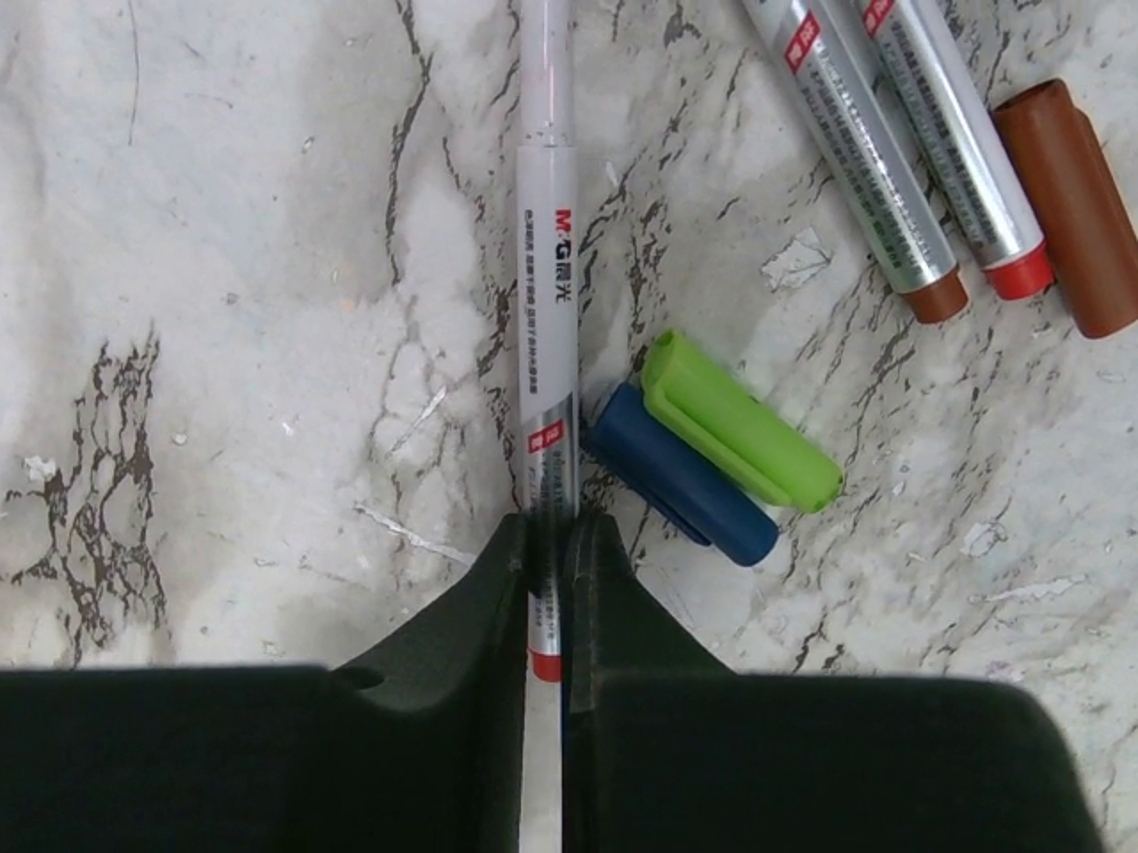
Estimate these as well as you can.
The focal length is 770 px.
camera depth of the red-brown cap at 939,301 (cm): 13
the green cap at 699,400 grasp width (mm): 13
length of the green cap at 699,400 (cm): 4
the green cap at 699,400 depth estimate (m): 0.13
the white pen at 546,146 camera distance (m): 0.12
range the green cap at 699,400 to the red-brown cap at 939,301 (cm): 4
